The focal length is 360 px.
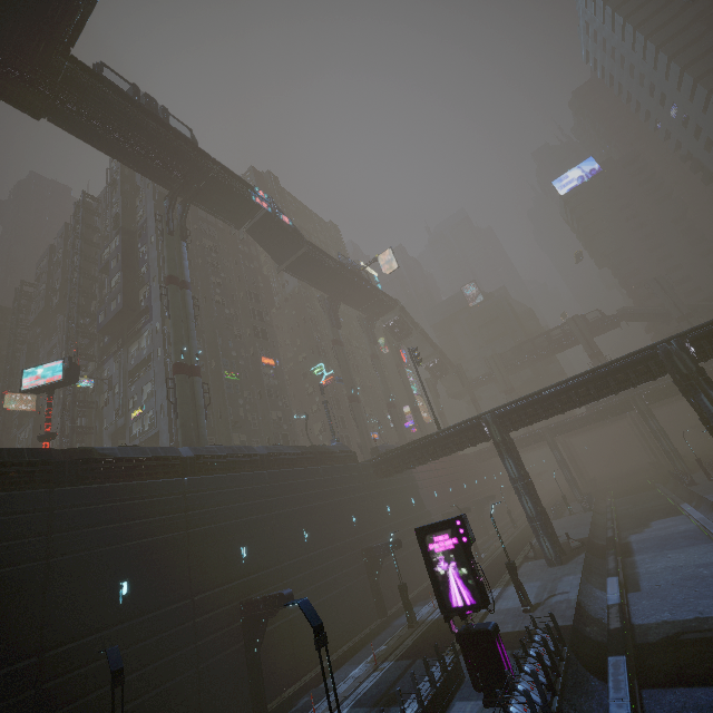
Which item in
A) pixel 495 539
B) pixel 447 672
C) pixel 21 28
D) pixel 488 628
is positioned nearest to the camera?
pixel 488 628

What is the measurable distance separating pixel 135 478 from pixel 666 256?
99.0 meters

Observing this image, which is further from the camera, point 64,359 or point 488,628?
point 64,359

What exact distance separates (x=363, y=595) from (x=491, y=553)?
18.0 metres

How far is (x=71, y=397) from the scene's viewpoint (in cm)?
3875

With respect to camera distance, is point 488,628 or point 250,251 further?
point 250,251

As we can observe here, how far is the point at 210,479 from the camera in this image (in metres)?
21.5

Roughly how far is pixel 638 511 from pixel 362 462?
33.8m

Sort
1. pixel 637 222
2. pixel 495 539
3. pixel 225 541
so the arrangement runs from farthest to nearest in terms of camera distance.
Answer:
pixel 637 222 > pixel 495 539 > pixel 225 541

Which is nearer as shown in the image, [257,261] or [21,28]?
[21,28]

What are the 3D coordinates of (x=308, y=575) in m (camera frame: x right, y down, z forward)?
(-3.26, 14.75, 24.02)

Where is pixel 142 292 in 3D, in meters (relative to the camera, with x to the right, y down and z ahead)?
(-24.08, -7.19, 40.03)

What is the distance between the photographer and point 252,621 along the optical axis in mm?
18750

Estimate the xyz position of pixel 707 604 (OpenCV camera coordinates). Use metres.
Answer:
(16.85, 11.89, 17.09)

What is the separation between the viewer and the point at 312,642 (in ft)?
73.0

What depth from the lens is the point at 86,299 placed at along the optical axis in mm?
49375

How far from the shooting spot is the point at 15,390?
54.6 m

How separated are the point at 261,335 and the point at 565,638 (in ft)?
137

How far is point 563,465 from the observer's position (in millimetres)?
56844

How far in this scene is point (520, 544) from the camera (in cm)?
3841

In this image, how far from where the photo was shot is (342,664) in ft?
67.9

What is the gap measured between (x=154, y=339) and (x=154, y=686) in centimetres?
2878

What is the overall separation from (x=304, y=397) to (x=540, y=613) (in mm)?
41880
